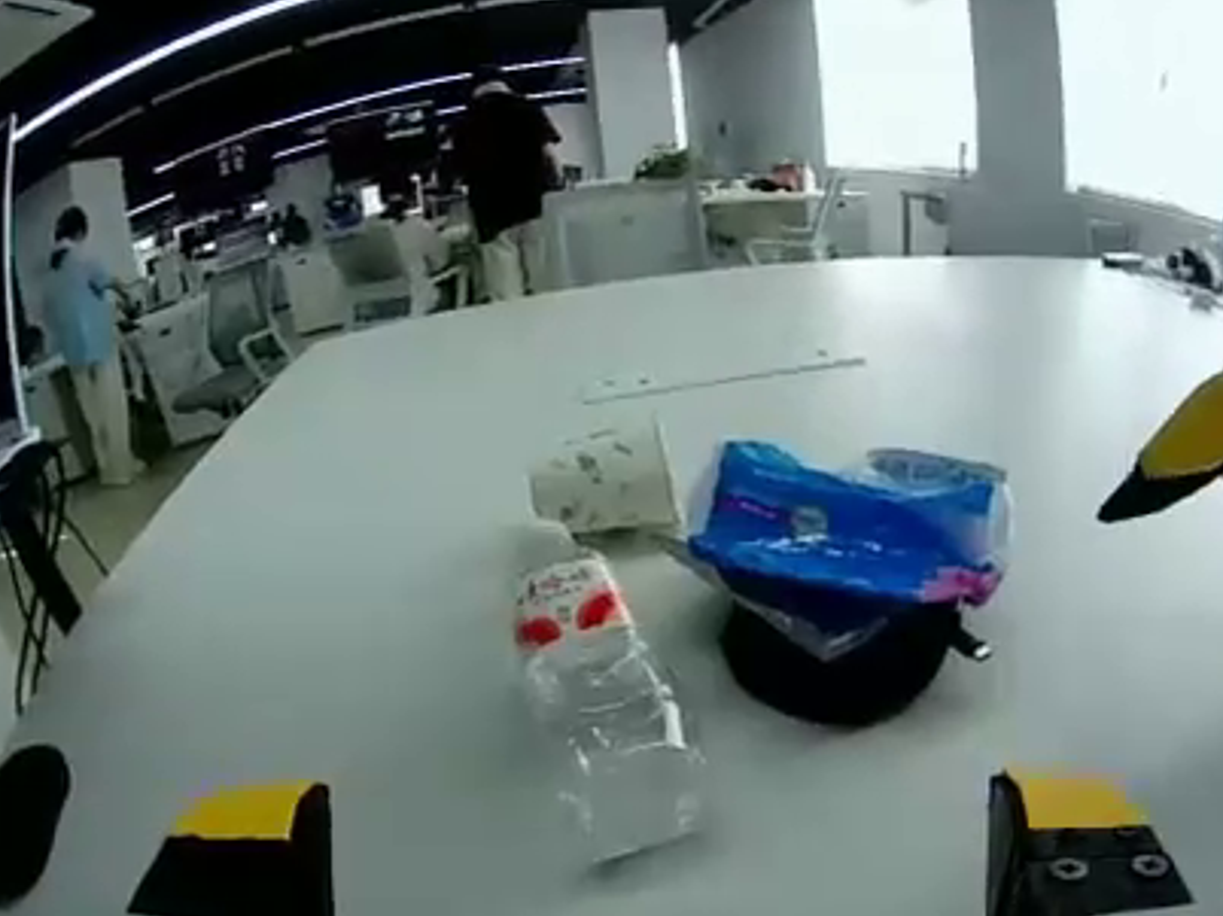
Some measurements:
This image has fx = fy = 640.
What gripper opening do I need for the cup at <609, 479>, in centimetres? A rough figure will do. 6cm.
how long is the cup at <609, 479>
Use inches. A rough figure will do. 3in.
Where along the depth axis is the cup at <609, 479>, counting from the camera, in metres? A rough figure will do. 0.36m.
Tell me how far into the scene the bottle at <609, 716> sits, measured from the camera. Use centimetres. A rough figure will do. 21cm.
